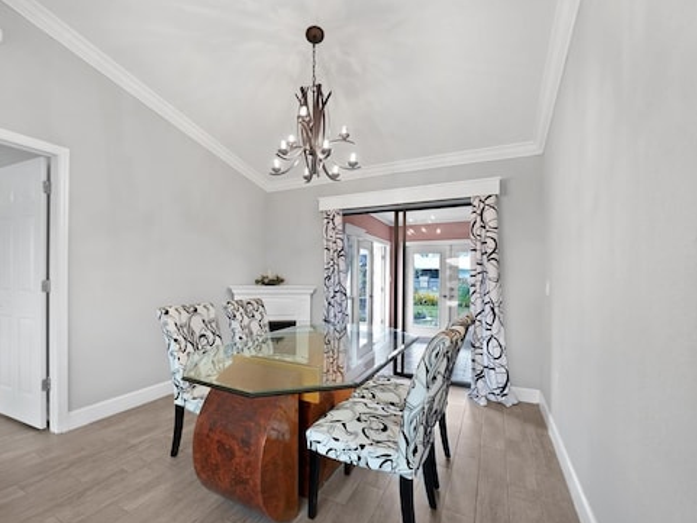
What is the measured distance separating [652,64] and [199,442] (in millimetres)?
2391

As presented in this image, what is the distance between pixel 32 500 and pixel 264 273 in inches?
133

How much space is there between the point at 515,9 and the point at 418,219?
7.63ft

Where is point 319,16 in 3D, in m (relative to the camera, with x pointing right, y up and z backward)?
(-0.23, 1.70, -2.47)

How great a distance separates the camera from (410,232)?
4.44m

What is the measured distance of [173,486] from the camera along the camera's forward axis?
1.87 metres

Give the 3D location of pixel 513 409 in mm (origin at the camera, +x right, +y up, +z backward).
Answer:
(1543, -1424, -3377)

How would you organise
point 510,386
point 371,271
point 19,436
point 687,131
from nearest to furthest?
point 687,131 → point 19,436 → point 510,386 → point 371,271

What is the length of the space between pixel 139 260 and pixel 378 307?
2.96 meters

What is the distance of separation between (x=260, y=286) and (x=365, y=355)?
8.38 ft

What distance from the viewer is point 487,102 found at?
125 inches

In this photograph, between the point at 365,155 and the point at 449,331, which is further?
the point at 365,155

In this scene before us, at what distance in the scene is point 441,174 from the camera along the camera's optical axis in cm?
402

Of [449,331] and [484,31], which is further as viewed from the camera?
[484,31]

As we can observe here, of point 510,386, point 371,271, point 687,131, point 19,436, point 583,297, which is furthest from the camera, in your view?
point 371,271

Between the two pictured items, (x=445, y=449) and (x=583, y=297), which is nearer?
(x=583, y=297)

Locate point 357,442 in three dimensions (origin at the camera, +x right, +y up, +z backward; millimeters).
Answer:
(31, -866, -1592)

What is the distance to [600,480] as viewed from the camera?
157cm

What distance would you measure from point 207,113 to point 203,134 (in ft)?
1.17

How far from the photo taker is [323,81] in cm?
315

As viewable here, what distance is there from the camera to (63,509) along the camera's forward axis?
161 cm

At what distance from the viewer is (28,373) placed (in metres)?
2.50

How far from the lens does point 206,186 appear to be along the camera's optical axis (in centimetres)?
393
